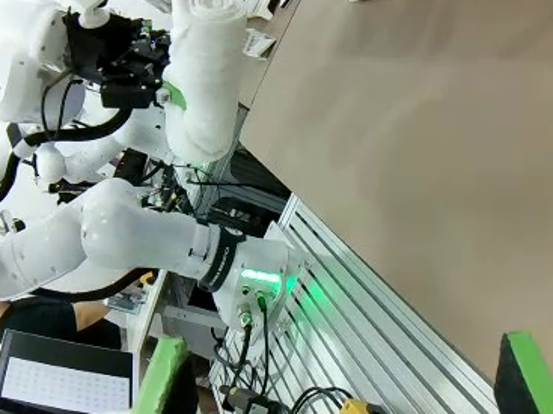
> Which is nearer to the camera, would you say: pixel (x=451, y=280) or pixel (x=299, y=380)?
pixel (x=451, y=280)
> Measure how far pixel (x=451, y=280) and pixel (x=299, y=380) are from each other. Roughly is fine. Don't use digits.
five hundred twenty-four millimetres
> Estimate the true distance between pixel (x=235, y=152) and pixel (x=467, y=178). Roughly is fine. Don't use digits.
one thousand six hundred forty millimetres
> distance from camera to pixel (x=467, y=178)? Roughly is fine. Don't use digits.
four hundred forty-five millimetres
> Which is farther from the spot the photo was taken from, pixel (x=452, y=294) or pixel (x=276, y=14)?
pixel (x=276, y=14)
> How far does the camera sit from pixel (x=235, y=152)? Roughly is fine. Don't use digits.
two thousand forty-four millimetres
